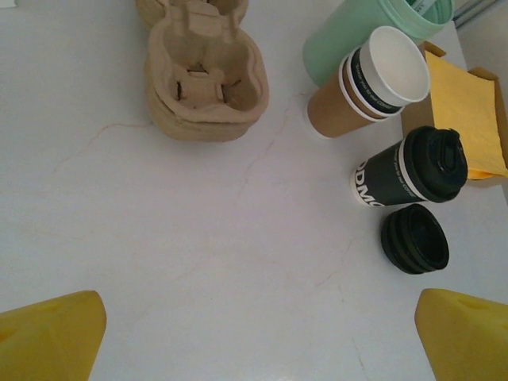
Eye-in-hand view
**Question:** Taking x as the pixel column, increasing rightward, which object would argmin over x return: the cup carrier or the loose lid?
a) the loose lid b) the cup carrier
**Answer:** b

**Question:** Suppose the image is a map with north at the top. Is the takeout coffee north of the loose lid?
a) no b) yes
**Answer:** b

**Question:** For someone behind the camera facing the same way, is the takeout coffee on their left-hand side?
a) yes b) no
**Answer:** b

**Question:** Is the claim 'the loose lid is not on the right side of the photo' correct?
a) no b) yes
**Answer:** a

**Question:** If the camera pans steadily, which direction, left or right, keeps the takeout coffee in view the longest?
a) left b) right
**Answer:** b

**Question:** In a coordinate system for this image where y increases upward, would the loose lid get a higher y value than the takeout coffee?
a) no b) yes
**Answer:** a

